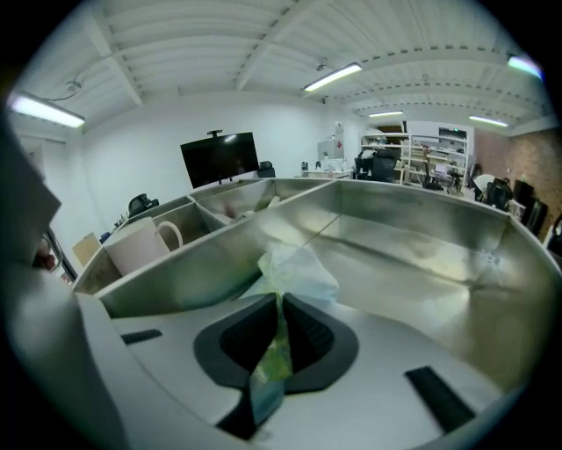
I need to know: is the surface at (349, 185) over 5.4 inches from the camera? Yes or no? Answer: yes
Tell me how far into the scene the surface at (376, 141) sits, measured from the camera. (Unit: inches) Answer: about 137.2 inches
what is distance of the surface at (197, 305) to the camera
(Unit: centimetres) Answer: about 11.1 centimetres
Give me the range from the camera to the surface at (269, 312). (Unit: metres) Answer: about 0.089 metres
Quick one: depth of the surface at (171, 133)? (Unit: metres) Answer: about 1.719 metres
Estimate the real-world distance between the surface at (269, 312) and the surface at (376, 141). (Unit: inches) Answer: about 218.4 inches
